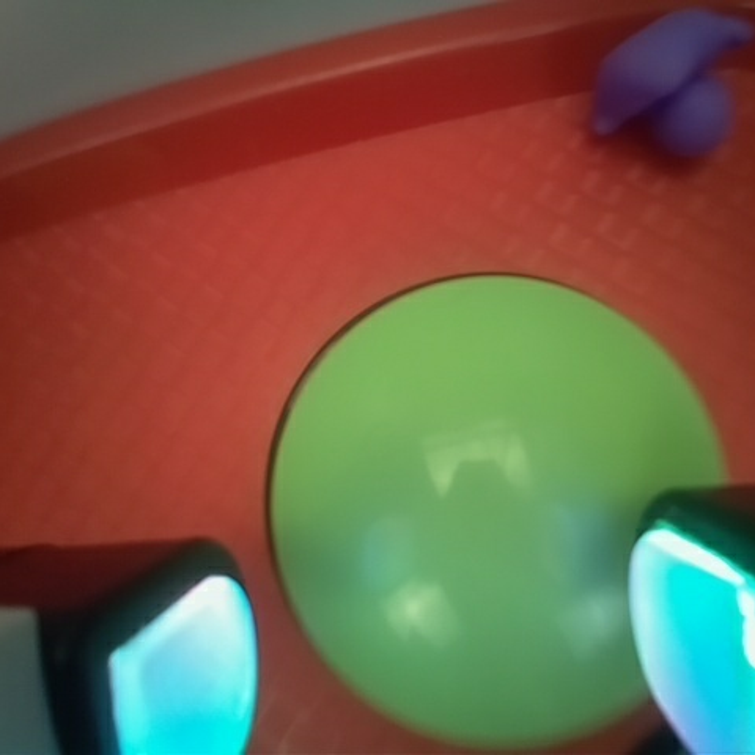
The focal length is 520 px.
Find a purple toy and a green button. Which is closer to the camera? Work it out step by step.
Purple toy: at (669, 87), depth ≈ 10.2 cm
Green button: at (488, 504), depth ≈ 7.6 cm
Depths: 7.6 < 10.2
Closer: green button
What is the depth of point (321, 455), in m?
0.079
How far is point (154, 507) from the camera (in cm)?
11.1
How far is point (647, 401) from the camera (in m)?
0.080
